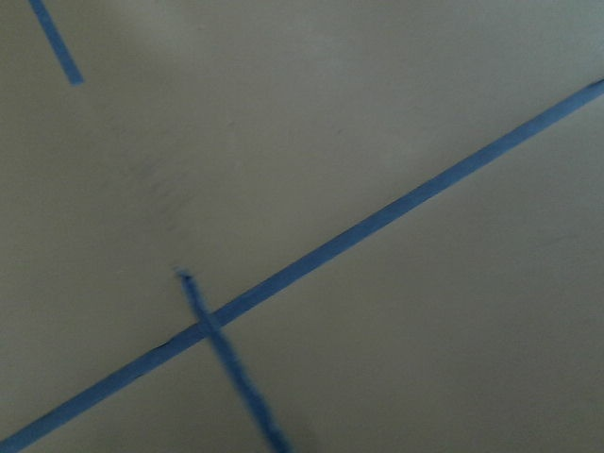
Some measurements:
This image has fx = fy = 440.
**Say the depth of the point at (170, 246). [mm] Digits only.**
266

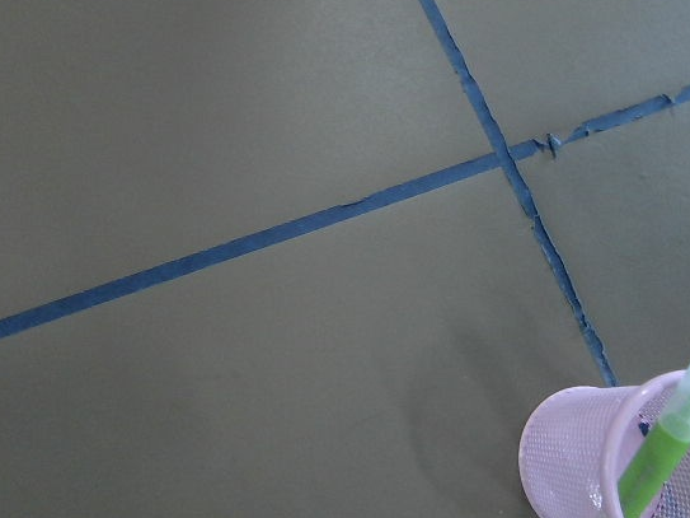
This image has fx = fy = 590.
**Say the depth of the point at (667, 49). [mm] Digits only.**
405

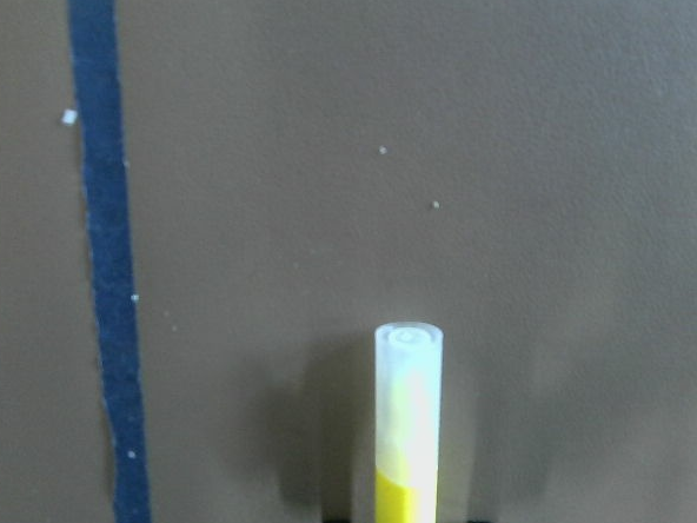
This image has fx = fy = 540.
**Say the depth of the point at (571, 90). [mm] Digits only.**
120

